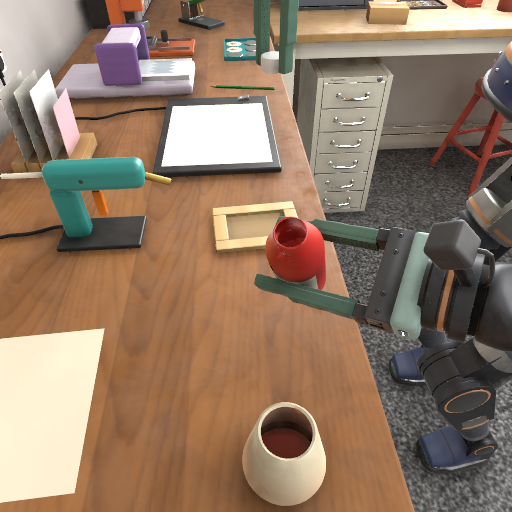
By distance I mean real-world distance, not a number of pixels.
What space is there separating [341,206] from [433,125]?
85.3cm

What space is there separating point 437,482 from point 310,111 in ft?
4.406

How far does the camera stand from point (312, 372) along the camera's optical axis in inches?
17.70

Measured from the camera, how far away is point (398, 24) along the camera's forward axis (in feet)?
4.667

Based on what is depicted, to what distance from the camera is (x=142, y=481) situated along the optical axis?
371 millimetres

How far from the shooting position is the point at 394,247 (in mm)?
340

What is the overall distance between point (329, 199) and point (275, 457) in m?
1.656

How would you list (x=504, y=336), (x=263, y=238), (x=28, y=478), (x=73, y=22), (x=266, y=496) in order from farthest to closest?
(x=73, y=22) > (x=263, y=238) > (x=28, y=478) > (x=266, y=496) > (x=504, y=336)

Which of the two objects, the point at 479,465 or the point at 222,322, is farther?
the point at 479,465

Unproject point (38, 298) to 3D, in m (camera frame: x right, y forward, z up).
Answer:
(-0.279, 0.530, -0.055)

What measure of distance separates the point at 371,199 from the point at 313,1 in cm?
88.8

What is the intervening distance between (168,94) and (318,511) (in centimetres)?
91.3

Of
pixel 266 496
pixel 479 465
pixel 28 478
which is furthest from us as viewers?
pixel 479 465

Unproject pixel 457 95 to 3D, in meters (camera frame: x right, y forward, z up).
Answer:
(1.066, 2.184, 0.849)

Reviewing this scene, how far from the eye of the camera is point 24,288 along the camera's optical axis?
0.543 metres

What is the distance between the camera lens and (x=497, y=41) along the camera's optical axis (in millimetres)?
1444

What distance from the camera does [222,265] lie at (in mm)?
571

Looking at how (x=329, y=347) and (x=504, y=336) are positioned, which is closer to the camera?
(x=504, y=336)

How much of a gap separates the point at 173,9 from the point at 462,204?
153.0cm

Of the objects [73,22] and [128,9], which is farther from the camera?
[73,22]

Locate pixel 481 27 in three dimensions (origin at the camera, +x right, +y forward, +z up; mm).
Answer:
(759, 1390, 769)

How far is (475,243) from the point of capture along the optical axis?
0.258 meters

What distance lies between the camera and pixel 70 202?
56.0cm
